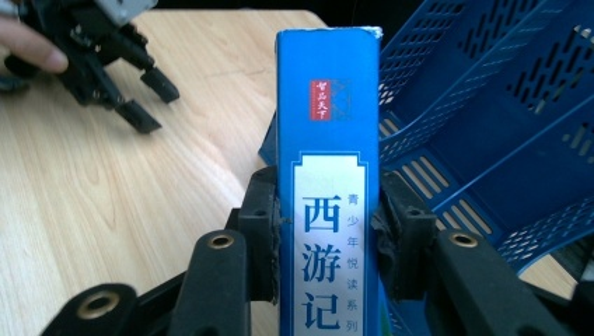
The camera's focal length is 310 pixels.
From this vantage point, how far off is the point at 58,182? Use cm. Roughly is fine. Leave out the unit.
27
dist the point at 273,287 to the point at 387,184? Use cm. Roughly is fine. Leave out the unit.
4
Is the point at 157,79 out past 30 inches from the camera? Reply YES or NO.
NO
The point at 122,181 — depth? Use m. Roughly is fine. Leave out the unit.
0.29
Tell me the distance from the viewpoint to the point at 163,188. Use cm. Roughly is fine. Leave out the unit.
30
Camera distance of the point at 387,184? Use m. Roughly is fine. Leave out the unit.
0.09
